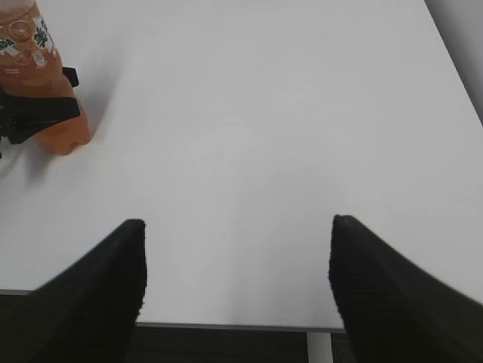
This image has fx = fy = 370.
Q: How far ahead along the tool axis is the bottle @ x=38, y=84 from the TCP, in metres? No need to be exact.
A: 0.26 metres.
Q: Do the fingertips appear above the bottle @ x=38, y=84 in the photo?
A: No.
